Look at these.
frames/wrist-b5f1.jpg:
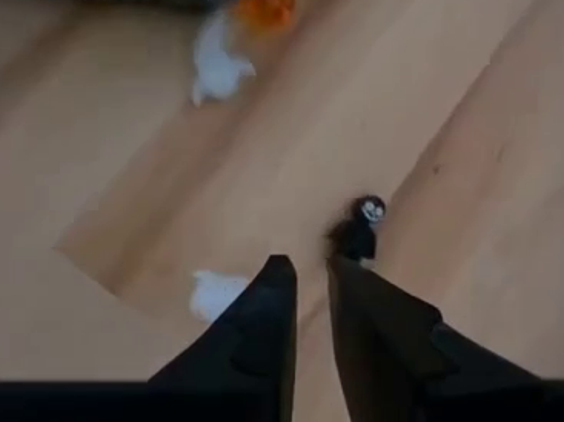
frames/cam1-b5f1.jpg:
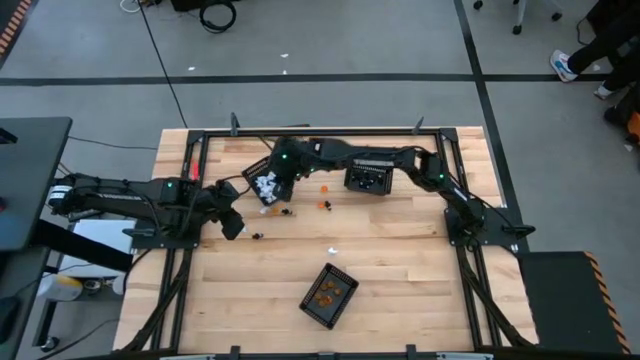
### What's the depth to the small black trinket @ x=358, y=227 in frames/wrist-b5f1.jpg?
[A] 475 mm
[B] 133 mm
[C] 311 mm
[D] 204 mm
[D] 204 mm

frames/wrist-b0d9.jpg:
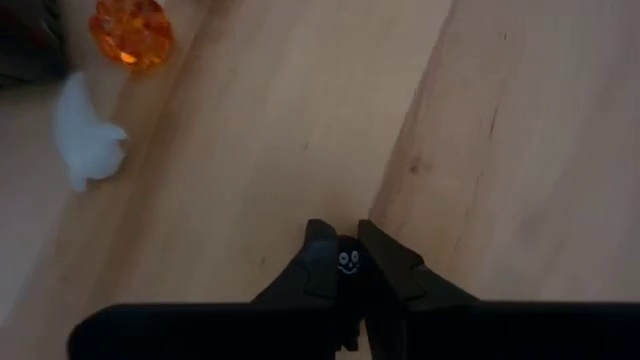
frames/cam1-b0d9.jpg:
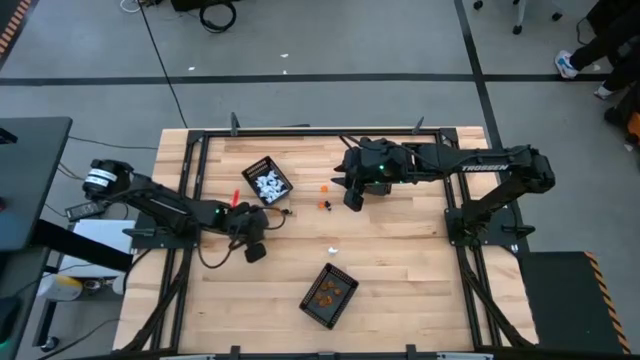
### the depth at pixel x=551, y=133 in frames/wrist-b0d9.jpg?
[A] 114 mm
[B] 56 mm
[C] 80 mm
[A] 114 mm

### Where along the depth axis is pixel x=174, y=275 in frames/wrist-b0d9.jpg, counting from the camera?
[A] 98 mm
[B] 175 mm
[A] 98 mm

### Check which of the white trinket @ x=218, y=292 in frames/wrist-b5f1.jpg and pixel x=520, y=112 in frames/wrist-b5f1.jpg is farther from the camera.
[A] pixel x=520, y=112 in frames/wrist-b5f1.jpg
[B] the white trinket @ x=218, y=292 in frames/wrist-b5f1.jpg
[A] pixel x=520, y=112 in frames/wrist-b5f1.jpg

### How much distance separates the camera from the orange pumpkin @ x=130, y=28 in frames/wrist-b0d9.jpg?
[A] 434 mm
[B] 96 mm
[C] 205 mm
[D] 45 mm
[B] 96 mm

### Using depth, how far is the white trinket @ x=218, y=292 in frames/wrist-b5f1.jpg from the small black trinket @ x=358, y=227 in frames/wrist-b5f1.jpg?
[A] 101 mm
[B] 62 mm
[B] 62 mm

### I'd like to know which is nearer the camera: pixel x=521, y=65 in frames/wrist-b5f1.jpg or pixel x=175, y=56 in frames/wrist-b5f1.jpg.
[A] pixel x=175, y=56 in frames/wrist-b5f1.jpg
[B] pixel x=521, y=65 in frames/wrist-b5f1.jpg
[A] pixel x=175, y=56 in frames/wrist-b5f1.jpg

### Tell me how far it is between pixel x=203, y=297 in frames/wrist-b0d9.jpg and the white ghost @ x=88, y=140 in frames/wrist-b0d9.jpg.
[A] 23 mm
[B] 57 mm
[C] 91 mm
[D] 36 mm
[B] 57 mm

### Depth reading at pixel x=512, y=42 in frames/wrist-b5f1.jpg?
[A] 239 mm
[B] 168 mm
[A] 239 mm

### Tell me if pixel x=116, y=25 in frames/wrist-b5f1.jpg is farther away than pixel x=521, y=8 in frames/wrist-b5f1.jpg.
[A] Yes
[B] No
[B] No

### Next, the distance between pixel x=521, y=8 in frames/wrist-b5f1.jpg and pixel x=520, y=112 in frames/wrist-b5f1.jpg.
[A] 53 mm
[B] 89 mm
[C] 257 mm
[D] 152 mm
[A] 53 mm

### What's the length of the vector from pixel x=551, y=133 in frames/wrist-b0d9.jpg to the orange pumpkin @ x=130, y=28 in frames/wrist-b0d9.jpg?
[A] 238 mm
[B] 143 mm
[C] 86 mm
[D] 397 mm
[B] 143 mm

